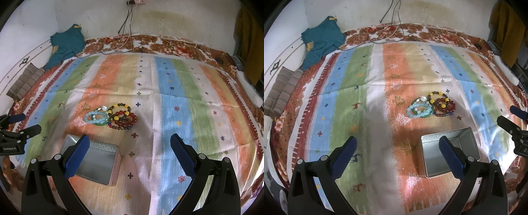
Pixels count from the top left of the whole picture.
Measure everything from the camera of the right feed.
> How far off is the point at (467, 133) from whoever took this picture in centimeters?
21.2 centimeters
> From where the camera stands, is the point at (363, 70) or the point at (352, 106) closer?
the point at (352, 106)
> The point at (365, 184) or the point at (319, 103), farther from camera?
the point at (319, 103)
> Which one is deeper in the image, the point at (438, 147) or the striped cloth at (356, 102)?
the striped cloth at (356, 102)
